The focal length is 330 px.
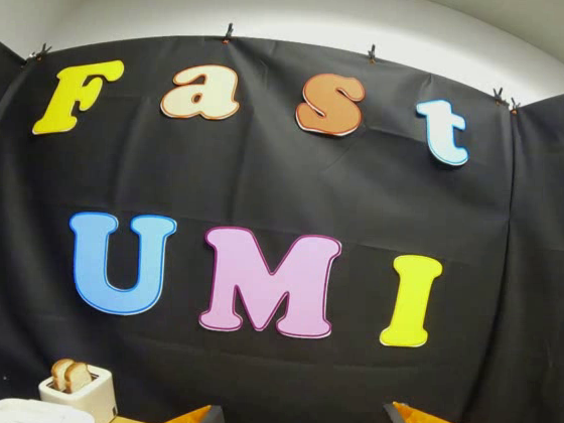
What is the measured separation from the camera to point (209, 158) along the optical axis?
0.89m

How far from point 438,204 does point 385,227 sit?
0.21 meters

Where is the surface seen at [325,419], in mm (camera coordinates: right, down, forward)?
(121, 679, 748)

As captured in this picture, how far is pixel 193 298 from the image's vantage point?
810mm

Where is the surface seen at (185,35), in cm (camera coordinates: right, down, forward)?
(-35.9, -75.8, 98.7)

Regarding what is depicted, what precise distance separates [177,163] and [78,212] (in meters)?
0.34

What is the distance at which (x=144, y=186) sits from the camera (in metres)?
0.85

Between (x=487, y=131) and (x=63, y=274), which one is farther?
(x=487, y=131)

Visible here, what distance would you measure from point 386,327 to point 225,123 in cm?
82.1

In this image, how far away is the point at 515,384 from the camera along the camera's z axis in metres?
0.66

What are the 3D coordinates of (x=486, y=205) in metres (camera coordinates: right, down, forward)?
(0.695, -0.051, 0.947)

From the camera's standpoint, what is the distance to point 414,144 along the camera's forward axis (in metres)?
0.97

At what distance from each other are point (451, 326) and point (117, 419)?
1.05m

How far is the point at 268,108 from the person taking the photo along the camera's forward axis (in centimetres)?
94.1

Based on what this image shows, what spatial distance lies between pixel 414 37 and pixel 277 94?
77.5 centimetres

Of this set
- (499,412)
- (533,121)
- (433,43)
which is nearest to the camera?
(499,412)

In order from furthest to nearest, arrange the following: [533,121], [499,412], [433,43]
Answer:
[433,43], [533,121], [499,412]

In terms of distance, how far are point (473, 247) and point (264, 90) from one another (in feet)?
2.88

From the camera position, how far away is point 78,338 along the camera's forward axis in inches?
29.15

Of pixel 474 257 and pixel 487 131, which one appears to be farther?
pixel 487 131

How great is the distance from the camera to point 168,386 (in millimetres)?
750

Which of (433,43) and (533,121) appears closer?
(533,121)

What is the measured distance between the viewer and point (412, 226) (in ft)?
2.96
